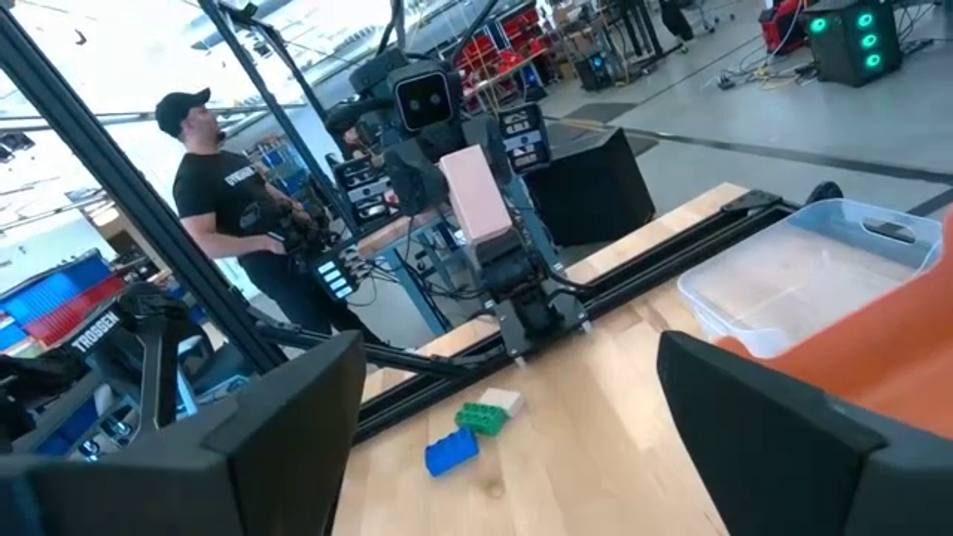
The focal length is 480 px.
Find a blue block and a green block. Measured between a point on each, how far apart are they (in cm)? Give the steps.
Blue block: pixel (454, 448), depth ≈ 57.9 cm
Green block: pixel (481, 417), depth ≈ 59.8 cm
Difference in the image plane ≈ 4.6 cm
Depth difference = 59.8 − 57.9 = 1.9 cm
Distance = √(difference in the image plane² + depth difference²) = √(4.6² + 1.9²) = 5.0 cm
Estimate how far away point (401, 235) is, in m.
1.91
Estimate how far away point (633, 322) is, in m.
0.64
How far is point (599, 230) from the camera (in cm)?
257.6
